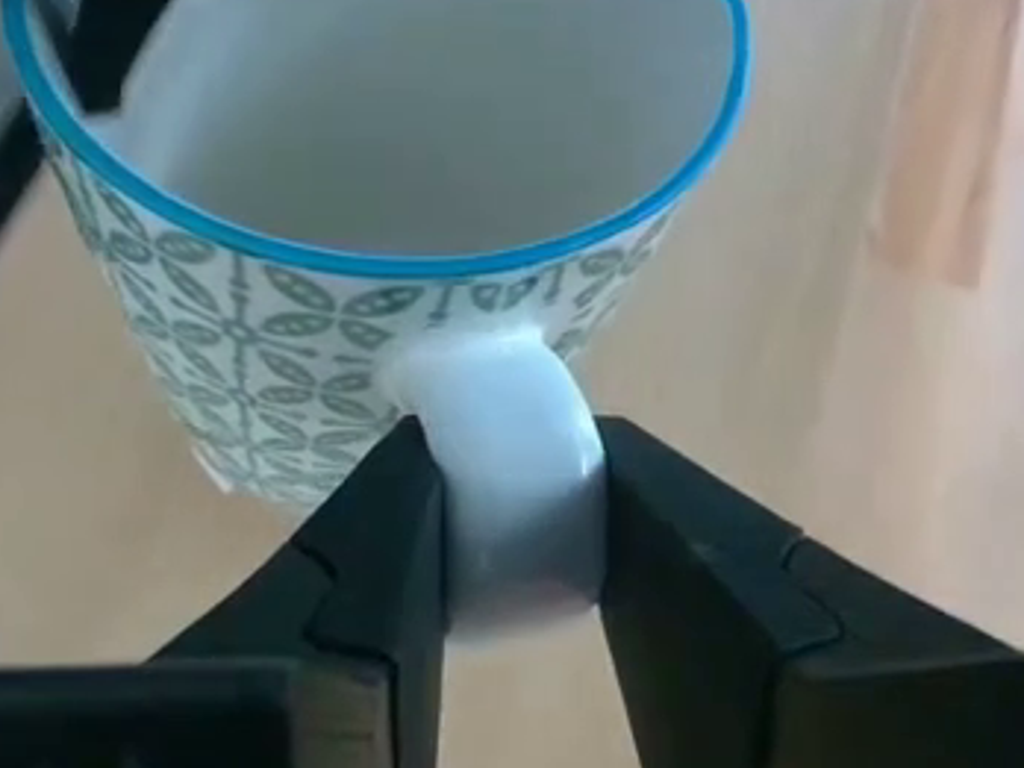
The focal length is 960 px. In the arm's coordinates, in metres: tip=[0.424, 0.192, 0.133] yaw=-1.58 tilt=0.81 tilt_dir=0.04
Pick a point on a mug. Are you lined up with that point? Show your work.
Mug: at (386, 169)
Spot straight below the gripper: (540, 458)
Gap right in the image ≈ -0.020 m
Gap up in the image ≈ 0.052 m
Image right, in the arm's axes = (cos(yaw), sin(yaw)) = (cos(-1.58), sin(-1.58)) = (-0.009, -1.000)
Image up, in the arm's axes = (-sin(yaw), cos(yaw)) = (1.000, -0.009)
Move = gap right · image right + gap up · image up = -0.020 · (-0.009, -1.000) + 0.052 · (1.000, -0.009) = (0.052, 0.020) m
New position = tip + move = (0.424, 0.192) + (0.052, 0.020) = (0.476, 0.212) m
Length of the move = √(0.052² + 0.020²) = 0.056 m
Lined up (within 0.02 m)? 0.056 ≥ 0.02, so no
